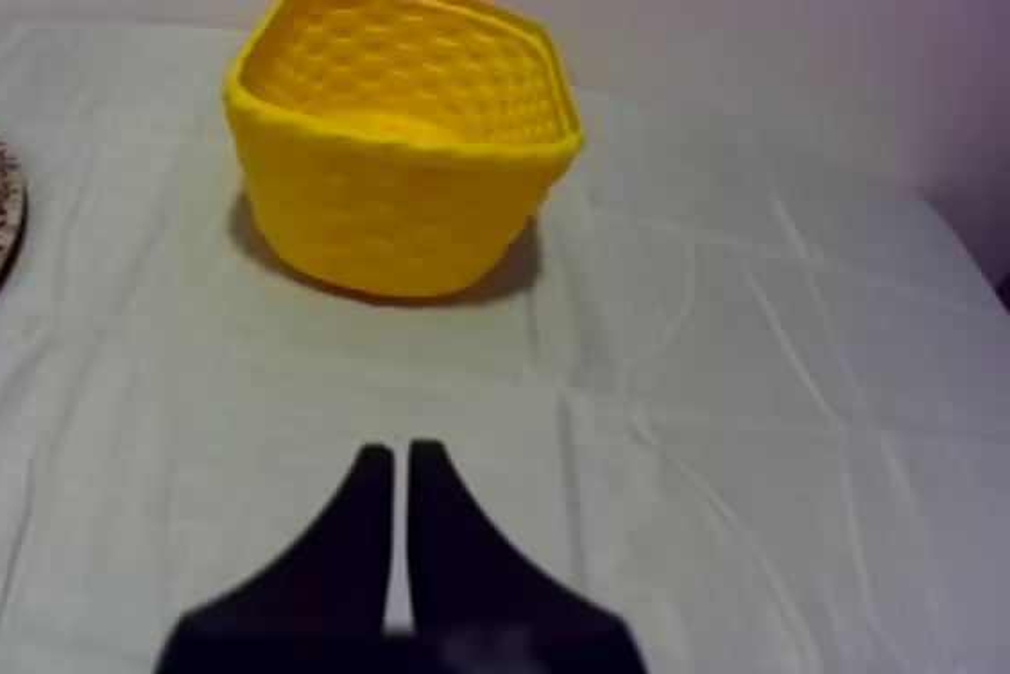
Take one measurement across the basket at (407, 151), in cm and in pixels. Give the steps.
Real size: about 16.5 cm
Edges: (235, 149), (579, 149)
Apparent size = 579 - 235 = 344 px
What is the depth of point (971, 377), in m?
0.453
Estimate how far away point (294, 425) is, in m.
0.312
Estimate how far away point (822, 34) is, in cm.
57.5
